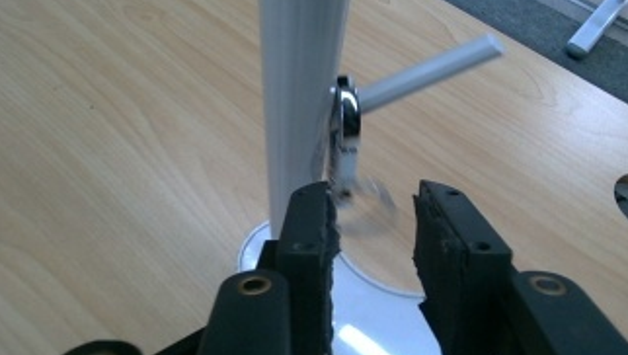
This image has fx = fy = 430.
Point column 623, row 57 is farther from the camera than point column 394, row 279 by 105 cm.
